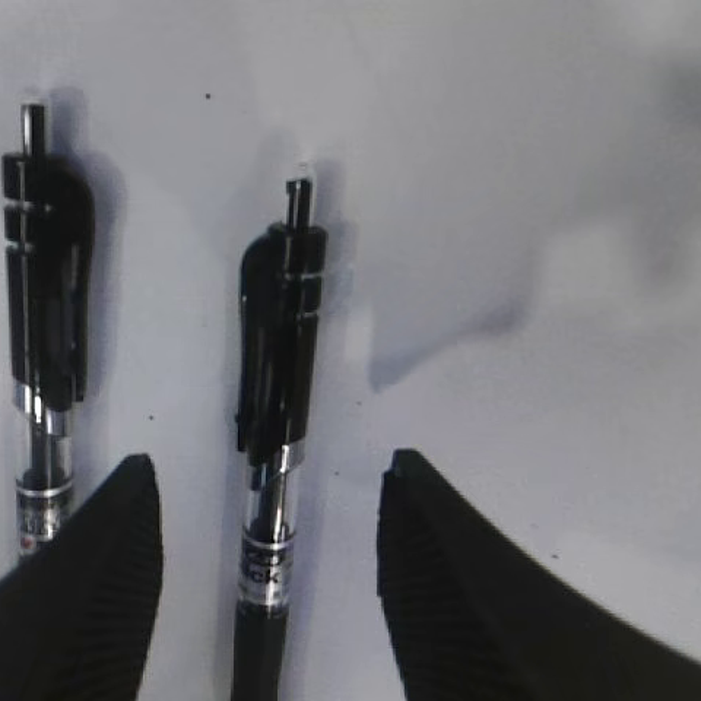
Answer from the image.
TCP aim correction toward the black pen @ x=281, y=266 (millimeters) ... right: 3 and up: 28
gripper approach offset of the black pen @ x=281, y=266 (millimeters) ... 26
